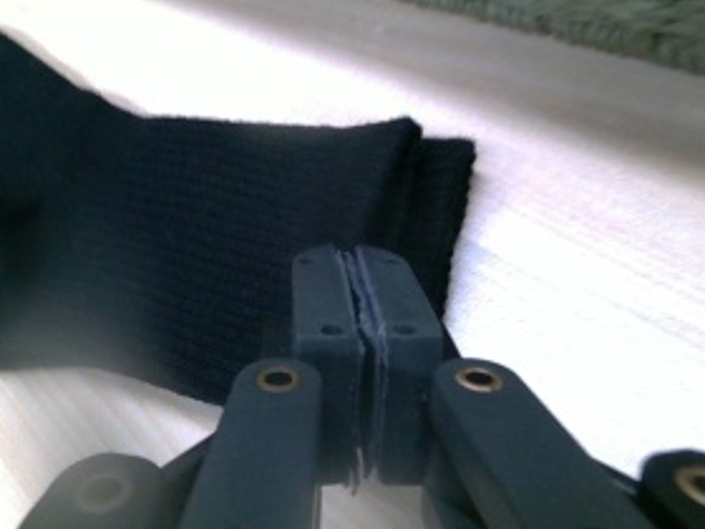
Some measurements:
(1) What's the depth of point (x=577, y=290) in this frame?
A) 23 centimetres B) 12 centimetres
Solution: B
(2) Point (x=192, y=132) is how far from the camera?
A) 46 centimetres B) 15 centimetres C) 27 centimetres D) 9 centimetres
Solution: B
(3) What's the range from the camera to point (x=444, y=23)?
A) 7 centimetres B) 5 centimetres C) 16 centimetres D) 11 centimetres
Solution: C
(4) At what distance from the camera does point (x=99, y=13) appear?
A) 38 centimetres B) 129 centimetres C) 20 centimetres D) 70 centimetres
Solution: C
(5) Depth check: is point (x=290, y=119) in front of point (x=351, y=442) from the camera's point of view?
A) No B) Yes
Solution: A
